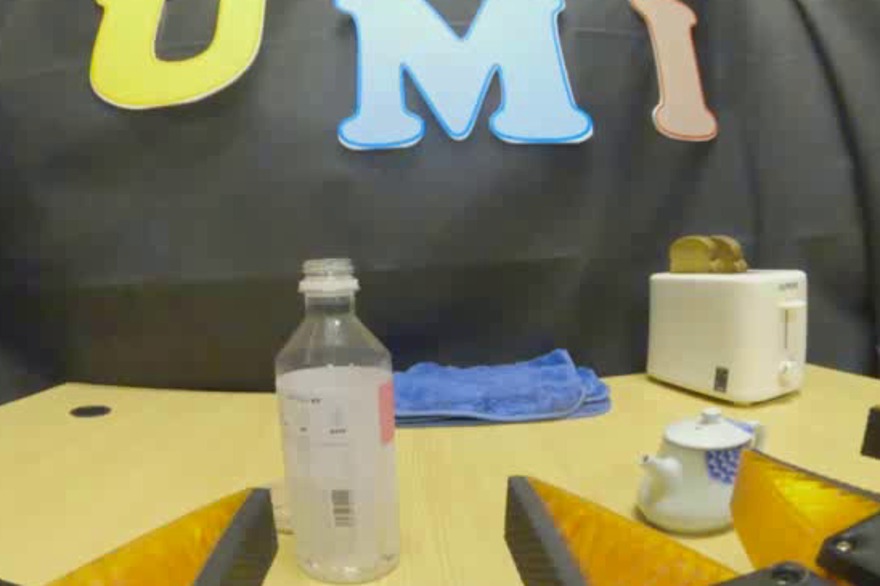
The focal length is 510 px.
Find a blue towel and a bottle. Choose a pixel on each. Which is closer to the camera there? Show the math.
Blue towel: at (541, 389), depth ≈ 60.6 cm
Bottle: at (334, 373), depth ≈ 25.8 cm
Compare the depths: 25.8 < 60.6
Answer: bottle
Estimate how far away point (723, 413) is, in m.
0.48
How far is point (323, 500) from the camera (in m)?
0.26
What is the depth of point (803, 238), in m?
0.72
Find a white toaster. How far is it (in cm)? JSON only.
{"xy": [728, 349], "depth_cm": 51.1}
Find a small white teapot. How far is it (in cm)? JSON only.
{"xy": [691, 472], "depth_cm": 24.9}
